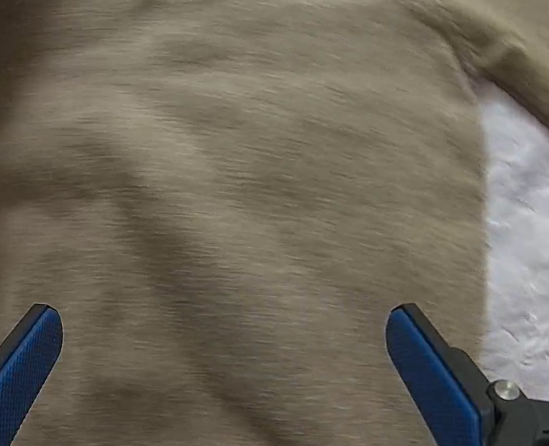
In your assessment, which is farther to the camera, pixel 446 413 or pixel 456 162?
pixel 456 162

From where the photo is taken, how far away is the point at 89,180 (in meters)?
0.20

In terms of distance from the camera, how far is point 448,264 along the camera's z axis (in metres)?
0.20

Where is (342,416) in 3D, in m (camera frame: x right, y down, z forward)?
(0.040, 0.105, 0.191)

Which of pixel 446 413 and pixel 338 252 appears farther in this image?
pixel 338 252

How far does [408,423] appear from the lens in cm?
19.0

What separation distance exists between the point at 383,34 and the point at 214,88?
0.11 meters

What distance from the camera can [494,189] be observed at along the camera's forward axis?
0.681 feet

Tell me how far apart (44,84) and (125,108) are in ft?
0.21

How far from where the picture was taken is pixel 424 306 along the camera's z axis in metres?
0.20

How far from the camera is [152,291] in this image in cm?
19.6

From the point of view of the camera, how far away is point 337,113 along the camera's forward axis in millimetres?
205

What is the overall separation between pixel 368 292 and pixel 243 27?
0.16 meters

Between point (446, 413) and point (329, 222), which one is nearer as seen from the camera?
point (446, 413)

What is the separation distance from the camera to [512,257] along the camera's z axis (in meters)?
0.20

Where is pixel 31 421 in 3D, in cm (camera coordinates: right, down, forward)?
(-14.4, 12.7, 18.1)

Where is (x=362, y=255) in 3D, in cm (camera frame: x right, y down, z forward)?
(4.6, 1.7, 20.0)

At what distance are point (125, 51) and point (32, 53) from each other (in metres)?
0.07

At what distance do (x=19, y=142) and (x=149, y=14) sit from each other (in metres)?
0.11

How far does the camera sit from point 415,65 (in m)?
0.21

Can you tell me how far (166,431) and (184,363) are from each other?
4.7cm
